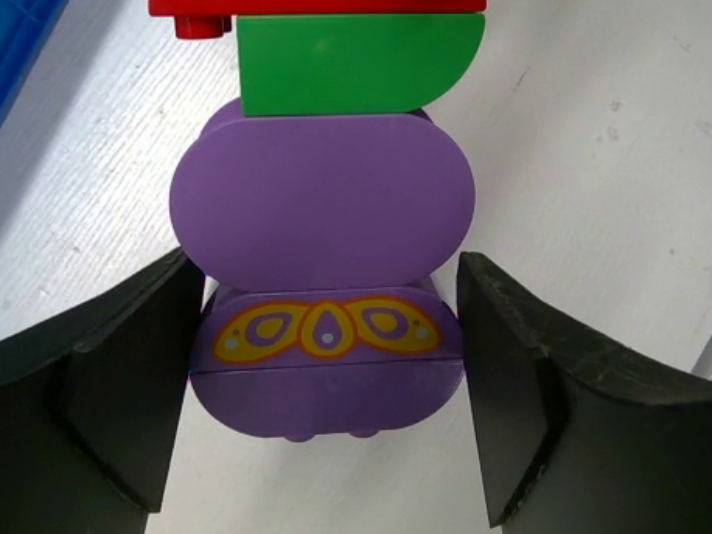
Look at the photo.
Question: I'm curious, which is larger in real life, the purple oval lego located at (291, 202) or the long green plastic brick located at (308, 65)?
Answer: the purple oval lego

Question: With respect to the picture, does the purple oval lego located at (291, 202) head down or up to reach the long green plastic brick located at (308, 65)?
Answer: up

